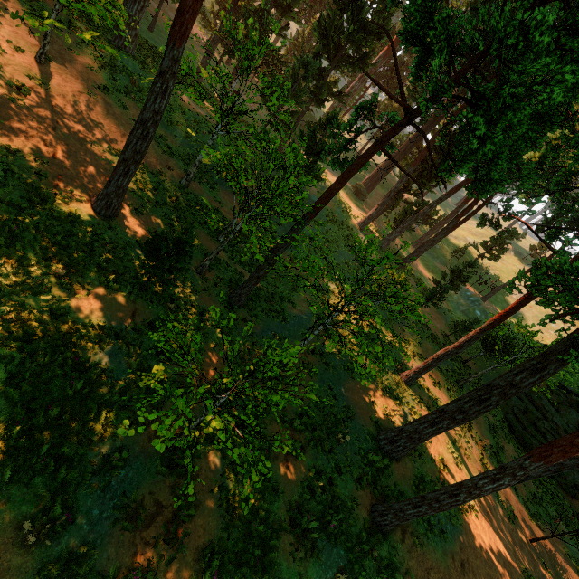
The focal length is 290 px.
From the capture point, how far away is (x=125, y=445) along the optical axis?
308 inches

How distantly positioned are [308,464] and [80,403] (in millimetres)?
7906

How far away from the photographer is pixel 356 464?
39.6 ft

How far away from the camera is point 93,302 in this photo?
32.6 ft

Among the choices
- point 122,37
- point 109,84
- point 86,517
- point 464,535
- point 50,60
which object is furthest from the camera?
point 122,37

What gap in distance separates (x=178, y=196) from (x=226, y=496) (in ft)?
52.5

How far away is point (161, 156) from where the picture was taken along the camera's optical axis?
63.5ft

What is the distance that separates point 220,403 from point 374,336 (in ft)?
54.6

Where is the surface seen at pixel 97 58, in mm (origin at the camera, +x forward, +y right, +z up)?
(19469, -12928, 15545)

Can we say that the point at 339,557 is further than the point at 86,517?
Yes

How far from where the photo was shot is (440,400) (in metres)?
19.2

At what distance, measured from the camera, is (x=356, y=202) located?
40812 mm

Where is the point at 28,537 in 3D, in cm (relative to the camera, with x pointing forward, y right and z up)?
(579, -522, -497)

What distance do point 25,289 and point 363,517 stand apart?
13700 millimetres

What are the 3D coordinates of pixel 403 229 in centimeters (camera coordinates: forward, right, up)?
(2986, 1180, 621)

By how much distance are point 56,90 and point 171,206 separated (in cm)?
813

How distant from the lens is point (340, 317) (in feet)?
70.2

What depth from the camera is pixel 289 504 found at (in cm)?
948

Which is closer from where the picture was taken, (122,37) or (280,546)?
(280,546)

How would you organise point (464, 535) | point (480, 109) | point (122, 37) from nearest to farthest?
point (480, 109), point (464, 535), point (122, 37)

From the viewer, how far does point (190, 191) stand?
19.2 m

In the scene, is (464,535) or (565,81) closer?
(565,81)

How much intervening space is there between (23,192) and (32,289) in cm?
452
